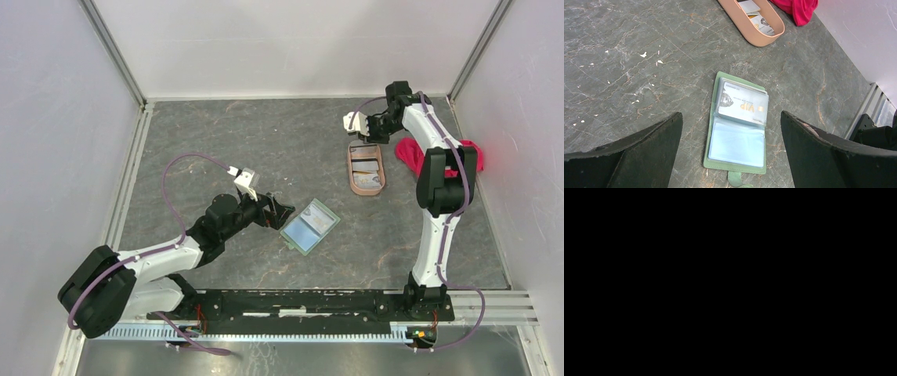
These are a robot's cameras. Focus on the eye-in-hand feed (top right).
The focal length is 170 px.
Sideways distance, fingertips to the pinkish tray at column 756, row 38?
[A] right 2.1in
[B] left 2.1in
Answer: A
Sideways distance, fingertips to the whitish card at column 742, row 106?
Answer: right 0.7in
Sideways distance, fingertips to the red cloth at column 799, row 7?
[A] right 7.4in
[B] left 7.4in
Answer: A
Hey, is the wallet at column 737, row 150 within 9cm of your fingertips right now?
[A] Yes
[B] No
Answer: B
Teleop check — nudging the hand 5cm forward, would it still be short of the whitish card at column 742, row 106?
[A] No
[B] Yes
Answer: B
